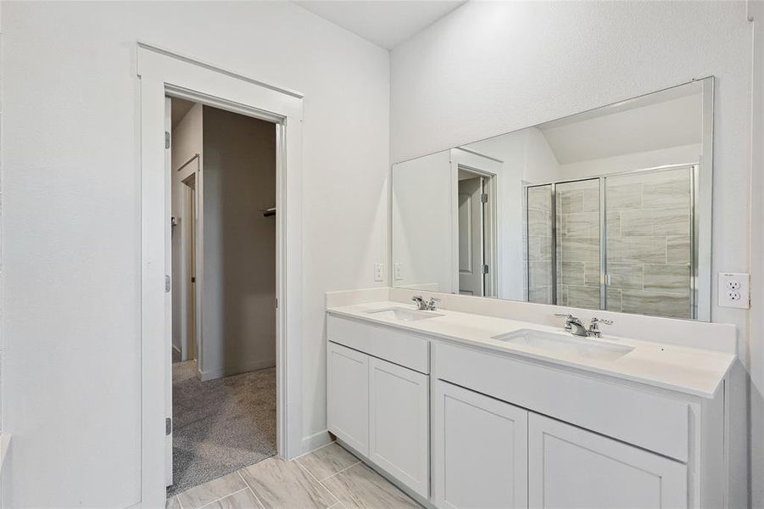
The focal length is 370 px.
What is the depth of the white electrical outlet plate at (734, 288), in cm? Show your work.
Edge pixels: (734, 272), (734, 308)
Real span ≈ 13.1 cm
Span in the image = 308 − 272 = 36 px
Depth = focal length × real span ÷ span in the image = 370 × 13.1 ÷ 36 = 134.6 cm
